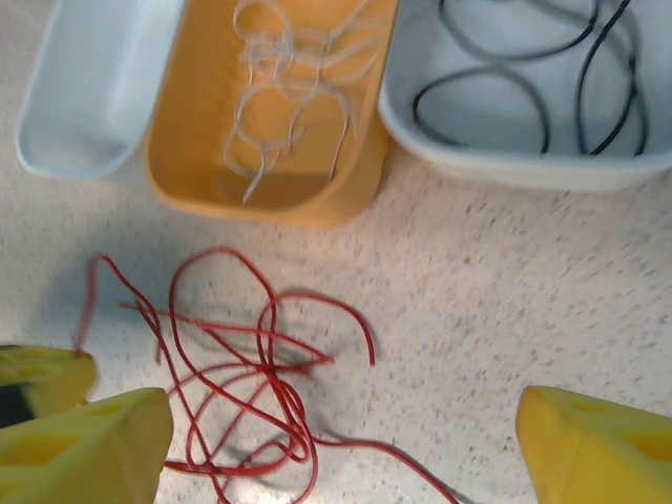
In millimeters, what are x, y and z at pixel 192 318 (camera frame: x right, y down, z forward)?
(-111, 48, 315)

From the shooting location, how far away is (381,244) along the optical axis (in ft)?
0.880

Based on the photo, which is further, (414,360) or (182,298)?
(182,298)

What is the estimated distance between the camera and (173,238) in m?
0.339

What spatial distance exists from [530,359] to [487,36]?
0.203 m

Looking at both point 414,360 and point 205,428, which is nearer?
point 414,360

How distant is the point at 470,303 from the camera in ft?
0.787

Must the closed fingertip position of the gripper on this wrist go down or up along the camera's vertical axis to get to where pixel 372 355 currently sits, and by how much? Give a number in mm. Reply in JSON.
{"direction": "down", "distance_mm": 27}

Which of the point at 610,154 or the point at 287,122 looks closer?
the point at 610,154

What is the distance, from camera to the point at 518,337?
0.744ft

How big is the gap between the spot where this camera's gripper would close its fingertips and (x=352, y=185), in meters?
0.153

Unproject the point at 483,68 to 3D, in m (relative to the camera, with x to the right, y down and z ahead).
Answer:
(0.093, -0.119, 0.260)

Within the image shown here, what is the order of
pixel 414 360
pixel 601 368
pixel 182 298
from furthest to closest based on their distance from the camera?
1. pixel 182 298
2. pixel 414 360
3. pixel 601 368

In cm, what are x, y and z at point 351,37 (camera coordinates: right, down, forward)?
(1.0, -16.2, 30.2)

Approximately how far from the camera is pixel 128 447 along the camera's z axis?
0.252ft

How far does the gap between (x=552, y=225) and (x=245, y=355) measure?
215 millimetres

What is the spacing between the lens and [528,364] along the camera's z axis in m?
0.222

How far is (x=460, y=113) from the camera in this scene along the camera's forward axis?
0.260m

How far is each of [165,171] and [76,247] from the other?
0.173 metres

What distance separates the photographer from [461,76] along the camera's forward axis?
26.4 cm

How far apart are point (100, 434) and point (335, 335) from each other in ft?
0.669

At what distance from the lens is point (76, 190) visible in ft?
1.317

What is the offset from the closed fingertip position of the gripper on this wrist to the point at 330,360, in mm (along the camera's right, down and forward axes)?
(-6, 33, 173)

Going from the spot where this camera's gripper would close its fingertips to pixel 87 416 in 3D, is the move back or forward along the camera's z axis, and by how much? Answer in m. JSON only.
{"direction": "back", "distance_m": 0.017}

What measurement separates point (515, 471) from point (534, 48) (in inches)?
9.66

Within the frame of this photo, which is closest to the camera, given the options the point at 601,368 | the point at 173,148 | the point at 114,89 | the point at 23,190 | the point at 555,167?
the point at 555,167
